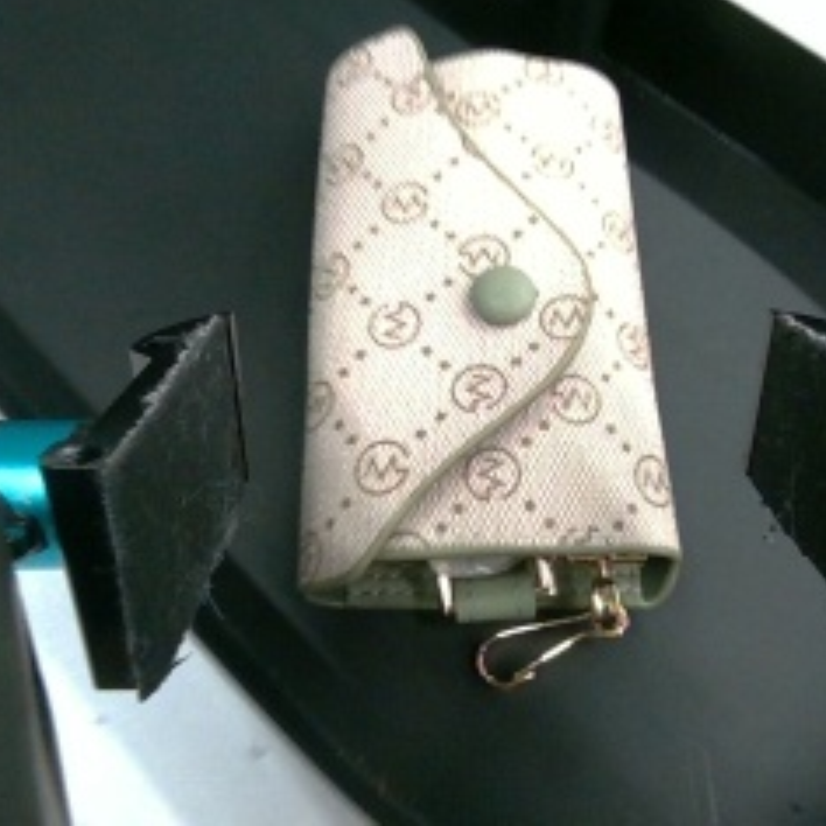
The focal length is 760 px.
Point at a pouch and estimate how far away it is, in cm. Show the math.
Location: (484, 316)
Endpoints: (309, 320), (645, 334)
Size in pixels = √((645 - 309)² + (334 - 320)²) = 336 px
Actual size ≈ 5.7 cm
Distance = focal length · actual size / size in pixels = 760 · 5.7 / 336 = 12.9 cm
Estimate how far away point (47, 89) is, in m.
0.179
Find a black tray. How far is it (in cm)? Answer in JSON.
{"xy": [47, 159], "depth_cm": 17.0}
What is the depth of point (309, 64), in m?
0.183
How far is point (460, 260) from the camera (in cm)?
12.5
